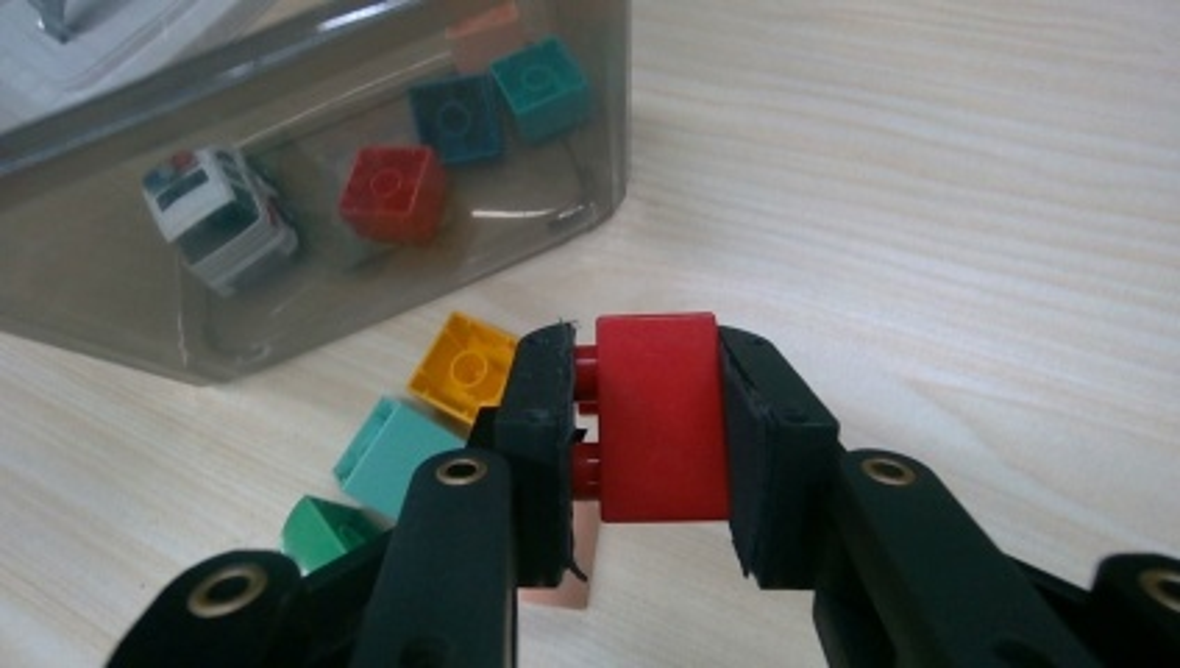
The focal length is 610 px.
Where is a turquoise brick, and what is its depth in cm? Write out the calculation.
Location: (399, 438)
Endpoints: (365, 505), (425, 415)
Span in pixels = √((425 − 365)² + (505 − 415)²) = 108 px
Actual span ≈ 3.2 cm
Depth = focal length × actual span ÷ span in pixels = 610 × 3.2 ÷ 108 = 18.1 cm
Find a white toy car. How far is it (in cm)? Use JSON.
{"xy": [210, 201], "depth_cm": 14.8}
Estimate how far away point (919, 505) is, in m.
0.07
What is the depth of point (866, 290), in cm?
21.4
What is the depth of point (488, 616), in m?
0.05
